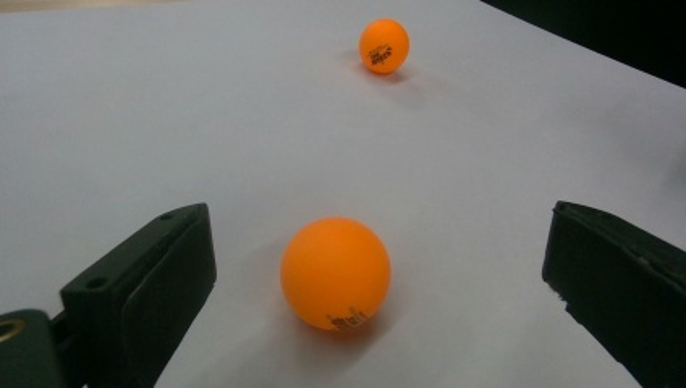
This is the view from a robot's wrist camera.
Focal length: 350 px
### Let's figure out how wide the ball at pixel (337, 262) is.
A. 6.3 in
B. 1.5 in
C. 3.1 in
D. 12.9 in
B

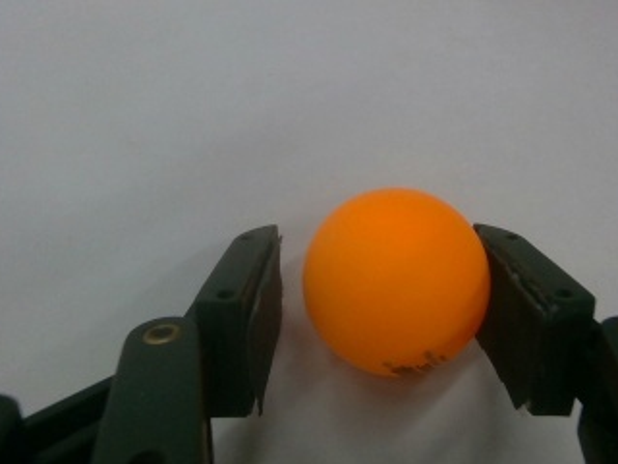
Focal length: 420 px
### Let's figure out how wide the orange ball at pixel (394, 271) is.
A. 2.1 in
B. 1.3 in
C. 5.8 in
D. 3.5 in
B

